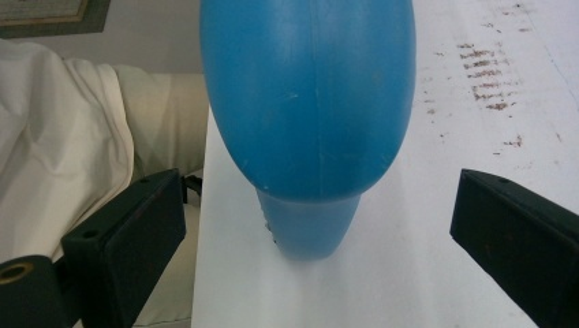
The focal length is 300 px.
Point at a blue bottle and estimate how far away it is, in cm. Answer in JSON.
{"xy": [307, 103], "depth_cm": 6.0}
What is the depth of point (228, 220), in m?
0.208
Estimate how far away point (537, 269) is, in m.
0.067
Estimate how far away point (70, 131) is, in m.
0.310
